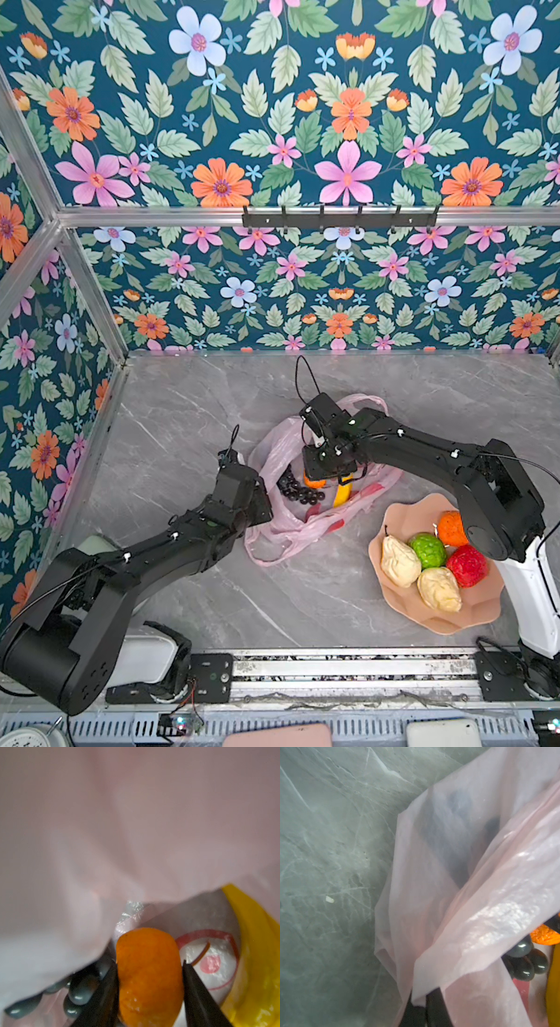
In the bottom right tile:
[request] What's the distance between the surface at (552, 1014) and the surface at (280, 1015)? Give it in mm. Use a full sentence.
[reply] The segment joining the surface at (552, 1014) and the surface at (280, 1015) has a length of 220 millimeters.
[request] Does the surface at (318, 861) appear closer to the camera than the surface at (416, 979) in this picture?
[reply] no
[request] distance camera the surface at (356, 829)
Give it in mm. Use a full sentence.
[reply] From the lens, the surface at (356, 829) is about 132 millimeters away.
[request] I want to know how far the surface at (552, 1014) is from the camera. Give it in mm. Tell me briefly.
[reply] The surface at (552, 1014) is at a depth of 143 millimeters.
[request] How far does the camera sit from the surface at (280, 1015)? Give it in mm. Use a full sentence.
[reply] The camera sees the surface at (280, 1015) at a depth of 98 millimeters.
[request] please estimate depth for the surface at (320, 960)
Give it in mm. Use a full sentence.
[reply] The surface at (320, 960) has a depth from the camera of 109 millimeters.
